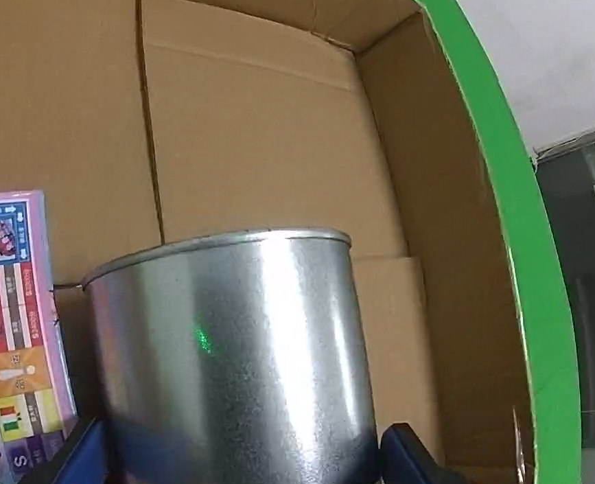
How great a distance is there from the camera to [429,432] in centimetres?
25.2

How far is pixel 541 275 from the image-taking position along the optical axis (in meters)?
0.505

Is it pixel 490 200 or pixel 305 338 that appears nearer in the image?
pixel 305 338

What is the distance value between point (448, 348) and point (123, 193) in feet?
0.715

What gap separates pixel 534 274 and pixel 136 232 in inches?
19.49

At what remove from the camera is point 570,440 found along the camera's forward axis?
49.2 centimetres

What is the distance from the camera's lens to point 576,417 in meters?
0.523

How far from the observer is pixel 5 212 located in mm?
106

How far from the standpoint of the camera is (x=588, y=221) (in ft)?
6.543

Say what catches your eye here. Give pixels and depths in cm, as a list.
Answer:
- open cardboard box (255,13): 25.3 cm

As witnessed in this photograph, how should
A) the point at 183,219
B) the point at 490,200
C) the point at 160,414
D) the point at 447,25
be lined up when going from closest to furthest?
the point at 160,414, the point at 183,219, the point at 490,200, the point at 447,25

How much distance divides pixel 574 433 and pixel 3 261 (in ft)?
2.367

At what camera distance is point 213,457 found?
8.8 cm

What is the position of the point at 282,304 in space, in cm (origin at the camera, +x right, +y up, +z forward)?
(-0.4, -1.5, 10.0)

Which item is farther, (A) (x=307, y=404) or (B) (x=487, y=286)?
(B) (x=487, y=286)

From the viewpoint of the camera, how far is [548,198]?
2.197 m

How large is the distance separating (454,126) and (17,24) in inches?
10.29

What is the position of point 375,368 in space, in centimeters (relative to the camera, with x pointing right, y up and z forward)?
(4.7, -7.3, 23.7)
